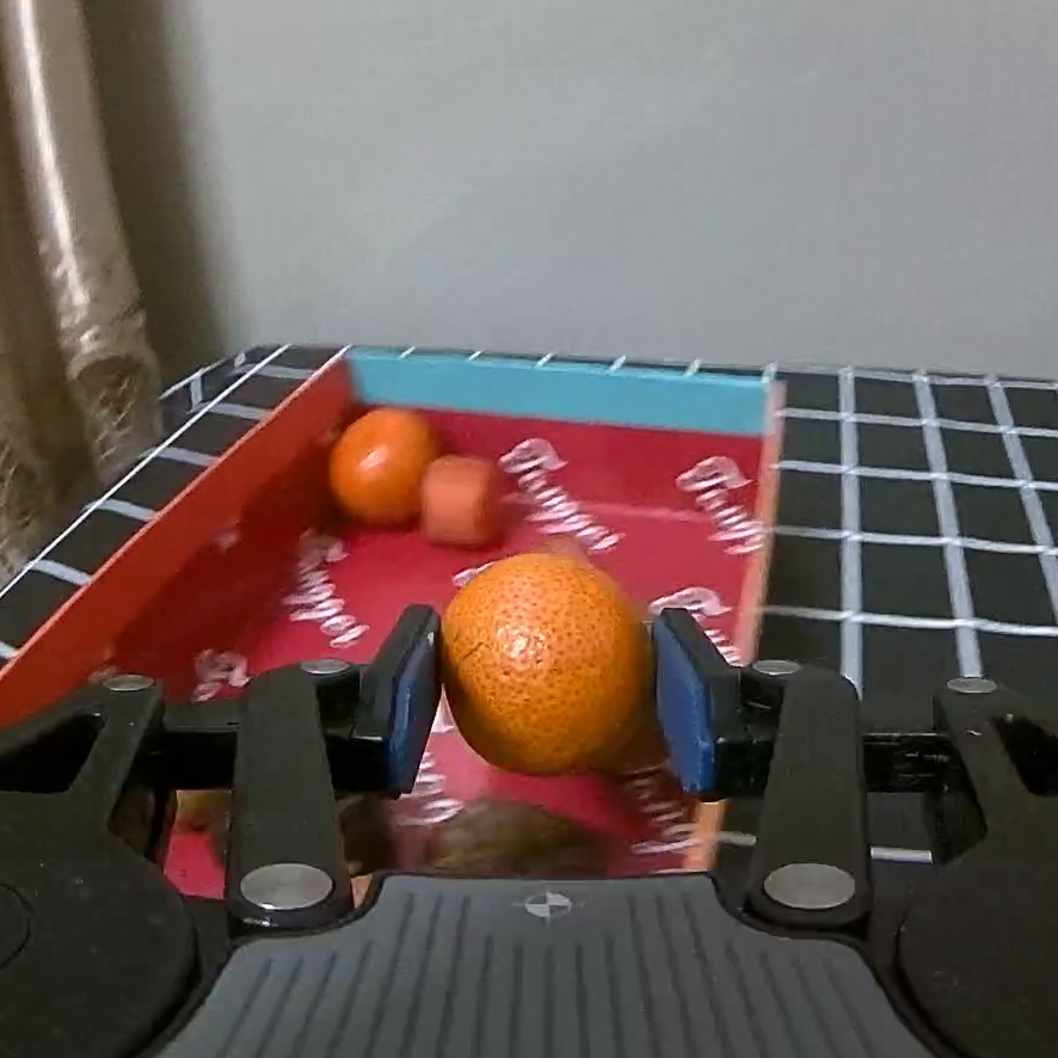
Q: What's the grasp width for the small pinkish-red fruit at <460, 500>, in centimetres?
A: 2.7
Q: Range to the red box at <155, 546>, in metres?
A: 0.242
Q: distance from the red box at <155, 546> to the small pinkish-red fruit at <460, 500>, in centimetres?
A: 10.6
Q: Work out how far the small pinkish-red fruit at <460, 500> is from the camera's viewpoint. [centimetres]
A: 30.5
